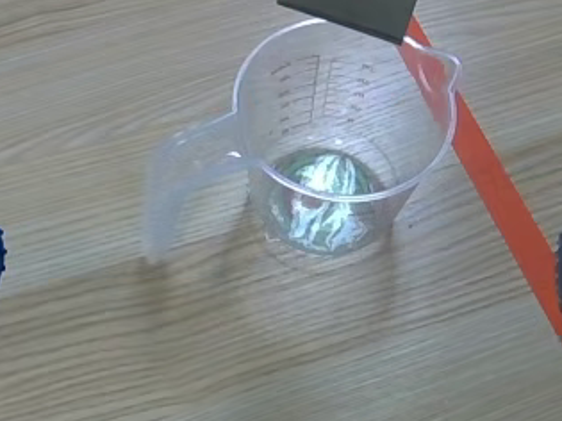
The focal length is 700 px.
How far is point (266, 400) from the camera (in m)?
0.324
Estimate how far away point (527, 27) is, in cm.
42.3
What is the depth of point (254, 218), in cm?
36.8
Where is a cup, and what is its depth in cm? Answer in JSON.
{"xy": [339, 120], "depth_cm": 37.0}
